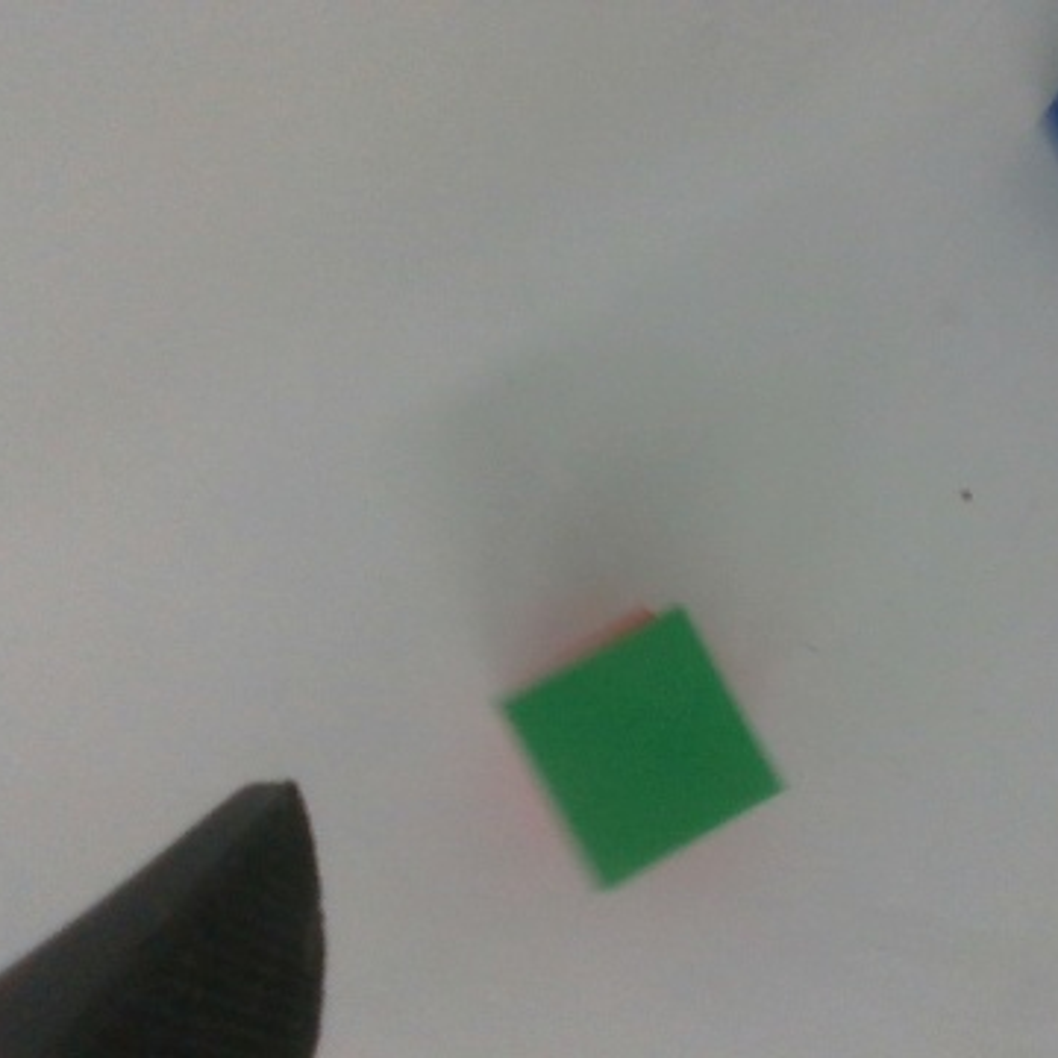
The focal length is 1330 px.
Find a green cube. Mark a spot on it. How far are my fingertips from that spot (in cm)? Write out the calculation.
Where the fingertips would meet: at (746, 855), depth ≈ 11.9 cm
Green cube: at (653, 768), depth ≈ 29.4 cm
Forward = object depth − fingertip depth = 29.4 − 11.9 = 17.5 cm
Right of the fingertips ≈ -1.5 cm
Down from the fingertips ≈ 2.3 cm
Total distance = √(forward² + right² + down²) = √(17.5² + (-1.5)² + 2.3²) = 17.7 cm
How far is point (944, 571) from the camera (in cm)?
42.9
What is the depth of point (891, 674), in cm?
42.1
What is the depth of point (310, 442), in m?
0.429
